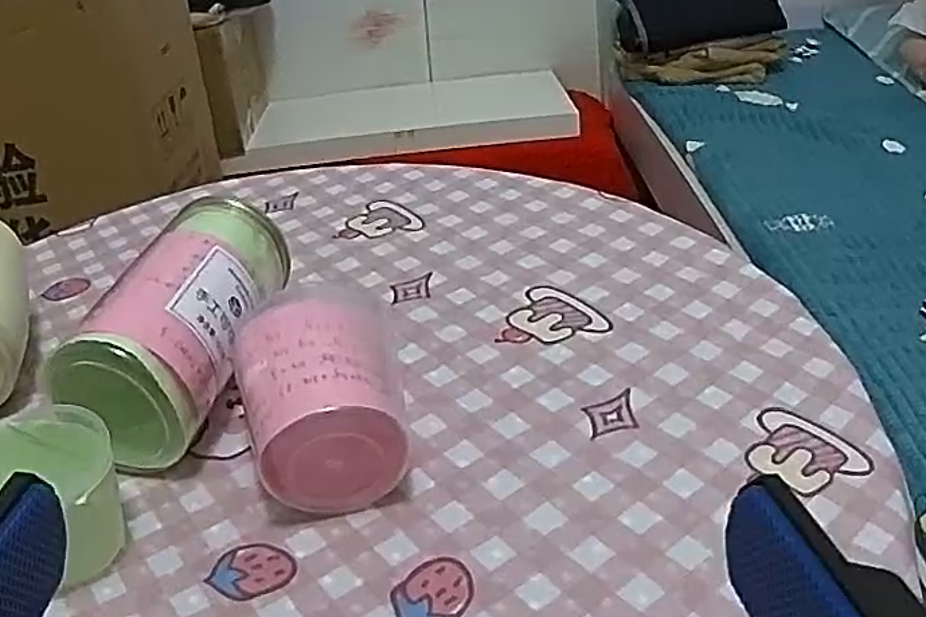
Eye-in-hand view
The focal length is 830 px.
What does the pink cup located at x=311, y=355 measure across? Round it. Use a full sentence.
From the image, the width of the pink cup located at x=311, y=355 is estimated at 6 cm.
